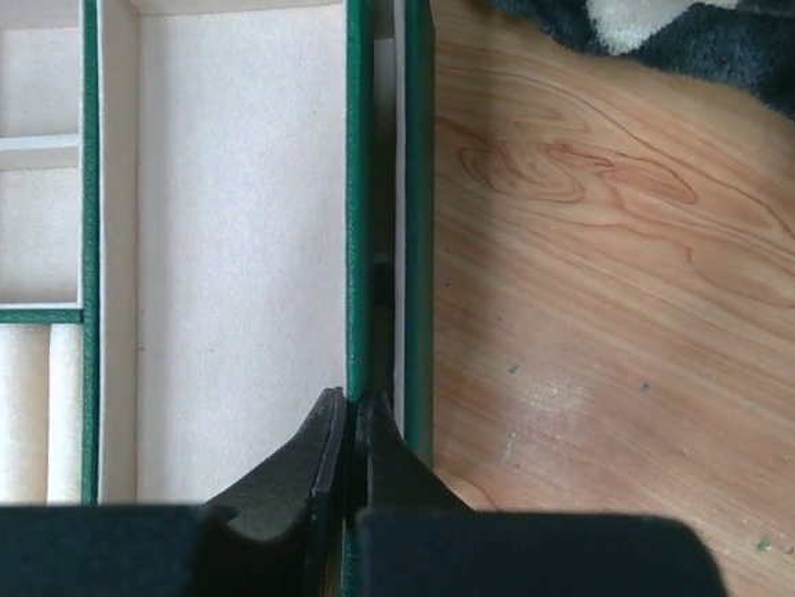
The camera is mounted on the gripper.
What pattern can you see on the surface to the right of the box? Swirling wood grain
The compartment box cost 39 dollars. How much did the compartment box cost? The compartment box cost 39 dollars.
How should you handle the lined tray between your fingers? Grip its thin wall gently and keep it level so the lining and edges aren't damaged.
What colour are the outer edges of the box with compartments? Dark green
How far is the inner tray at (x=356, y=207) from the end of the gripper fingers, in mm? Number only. 49
